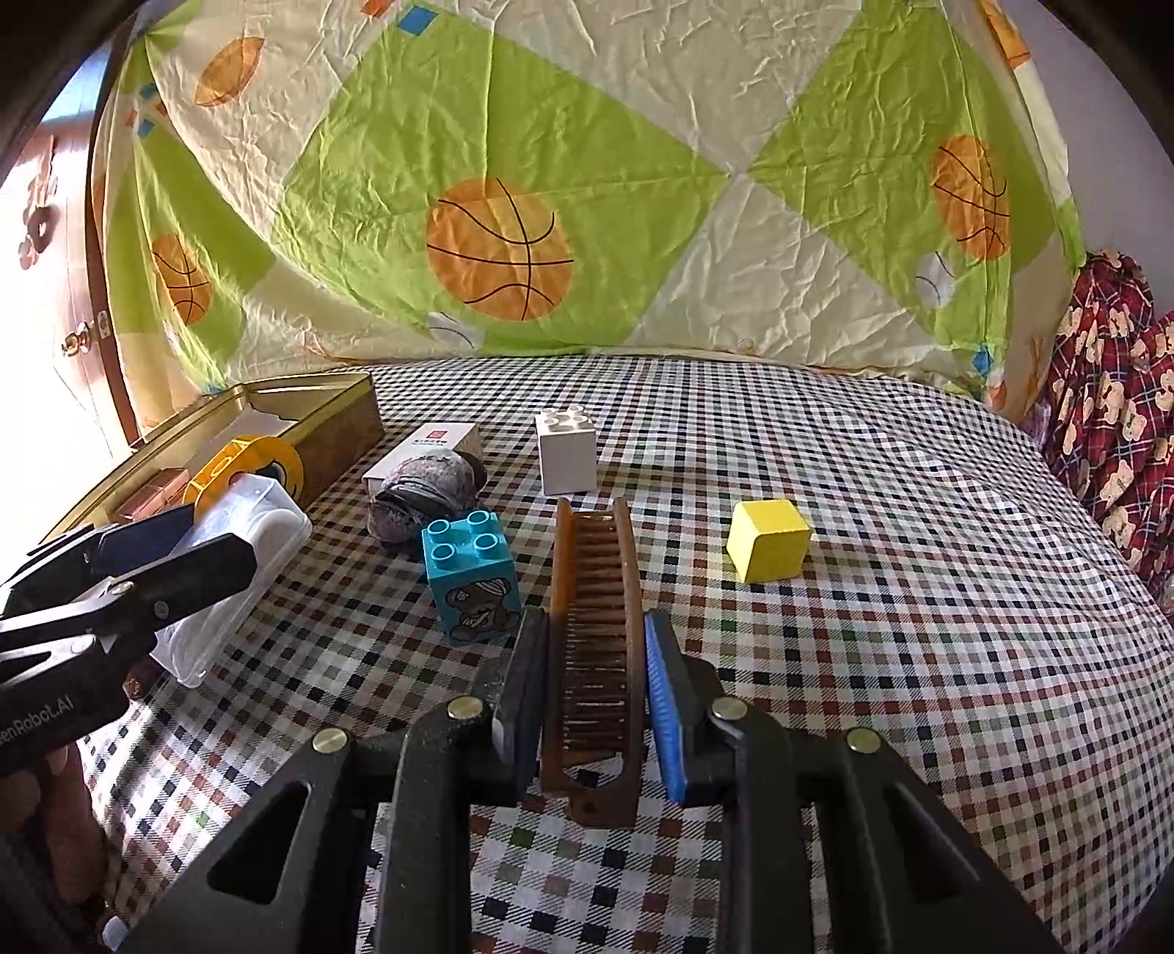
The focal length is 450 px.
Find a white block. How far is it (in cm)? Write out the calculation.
Position in the image: (566, 452)
Opposite edges: (563, 408), (573, 494)
Size in the image = √((573 − 563)² + (494 − 408)²) = 87 px
Real size ≈ 4.9 cm
Depth = focal length × real size / size in the image = 450 × 4.9 / 87 = 25.3 cm
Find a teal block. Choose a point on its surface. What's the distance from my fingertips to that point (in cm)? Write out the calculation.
Where the fingertips would meet: at (596, 629), depth ≈ 12.9 cm
Teal block: at (470, 580), depth ≈ 15.2 cm
Ahead = object depth − fingertip depth = 15.2 − 12.9 = 2.3 cm
Right of the fingertips ≈ -4.3 cm
Down from the fingertips ≈ -1.0 cm
Total distance = √(ahead² + right² + down²) = √(2.3² + (-4.3)² + (-1.0)²) = 5.0 cm
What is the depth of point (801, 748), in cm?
6.8
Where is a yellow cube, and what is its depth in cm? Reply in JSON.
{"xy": [767, 540], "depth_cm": 17.9}
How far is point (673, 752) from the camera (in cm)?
7.1
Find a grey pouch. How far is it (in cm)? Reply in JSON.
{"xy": [426, 492], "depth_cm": 18.1}
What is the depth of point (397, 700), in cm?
14.3
